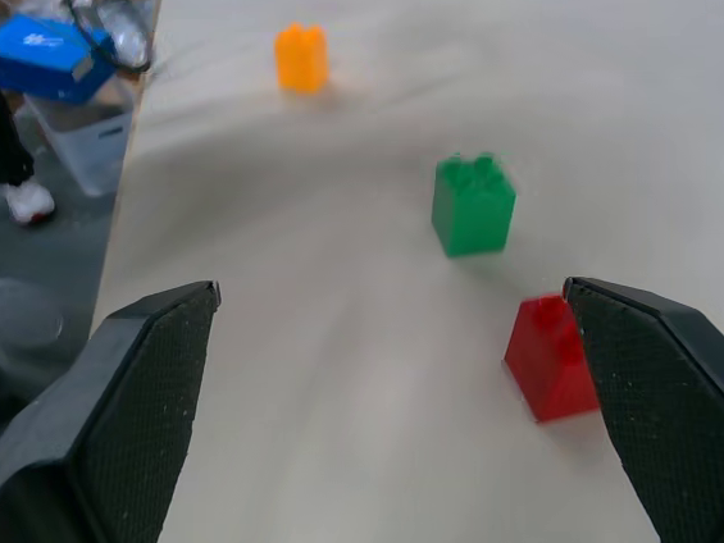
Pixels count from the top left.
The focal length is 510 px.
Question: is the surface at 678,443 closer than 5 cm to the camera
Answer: No.

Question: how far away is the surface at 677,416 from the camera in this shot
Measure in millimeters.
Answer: Approx. 68 mm.

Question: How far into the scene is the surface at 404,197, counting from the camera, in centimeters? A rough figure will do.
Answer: Approx. 29 cm.

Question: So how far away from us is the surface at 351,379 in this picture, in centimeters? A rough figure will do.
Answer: Approx. 20 cm.

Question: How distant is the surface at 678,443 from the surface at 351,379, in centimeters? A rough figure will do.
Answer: Approx. 15 cm.

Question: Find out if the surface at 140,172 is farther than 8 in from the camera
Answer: Yes.

